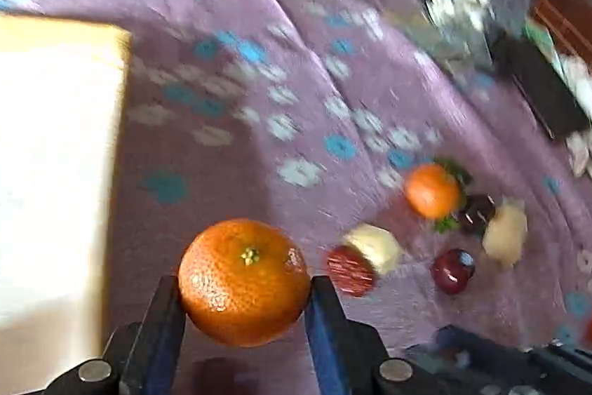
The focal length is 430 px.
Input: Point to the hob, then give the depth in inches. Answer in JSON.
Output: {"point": null, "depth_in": null}
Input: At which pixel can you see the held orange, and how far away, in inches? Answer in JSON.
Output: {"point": [245, 283], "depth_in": 4}
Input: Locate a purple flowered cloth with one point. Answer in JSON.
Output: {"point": [249, 97]}
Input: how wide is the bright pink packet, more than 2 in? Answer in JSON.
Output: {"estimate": null}
